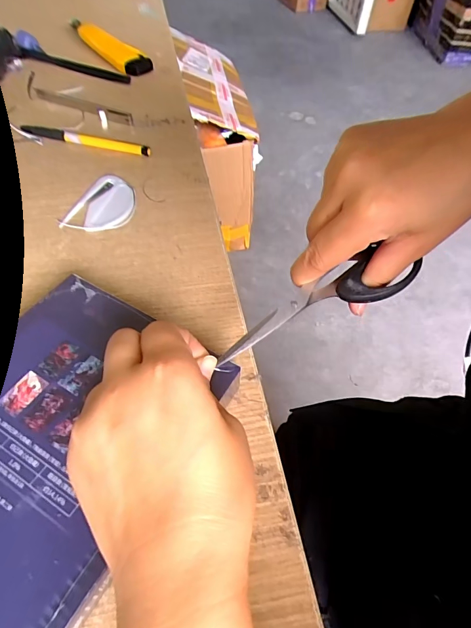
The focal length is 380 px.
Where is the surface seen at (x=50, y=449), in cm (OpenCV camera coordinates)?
(-9.0, 6.6, 18.7)

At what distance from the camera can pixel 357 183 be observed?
0.588 feet

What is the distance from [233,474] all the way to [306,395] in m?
0.979

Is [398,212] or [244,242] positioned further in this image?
[244,242]

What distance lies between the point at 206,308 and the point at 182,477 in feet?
0.491

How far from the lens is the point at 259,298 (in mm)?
1224

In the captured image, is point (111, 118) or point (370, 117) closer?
point (111, 118)

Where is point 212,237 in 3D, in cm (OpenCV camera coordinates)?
(-1.9, -6.3, 31.3)

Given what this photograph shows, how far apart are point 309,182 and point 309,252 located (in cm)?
153.4

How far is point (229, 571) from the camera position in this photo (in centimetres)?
12.0

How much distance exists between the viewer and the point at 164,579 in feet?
0.386

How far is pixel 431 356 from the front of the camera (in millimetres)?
1109

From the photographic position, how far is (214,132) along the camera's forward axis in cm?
101.0

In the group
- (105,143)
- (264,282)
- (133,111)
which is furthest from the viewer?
(264,282)

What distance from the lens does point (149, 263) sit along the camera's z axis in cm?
29.5

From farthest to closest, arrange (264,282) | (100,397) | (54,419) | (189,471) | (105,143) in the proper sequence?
(264,282)
(105,143)
(54,419)
(100,397)
(189,471)

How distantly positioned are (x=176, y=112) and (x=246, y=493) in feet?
1.364

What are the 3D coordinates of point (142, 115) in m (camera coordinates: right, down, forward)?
(-0.105, -0.223, 0.430)

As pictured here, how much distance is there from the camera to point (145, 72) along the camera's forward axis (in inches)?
18.92

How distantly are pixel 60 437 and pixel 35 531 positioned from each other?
4.1cm

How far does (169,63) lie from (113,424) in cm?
52.7

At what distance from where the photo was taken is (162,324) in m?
0.186

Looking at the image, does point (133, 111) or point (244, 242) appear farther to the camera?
point (244, 242)
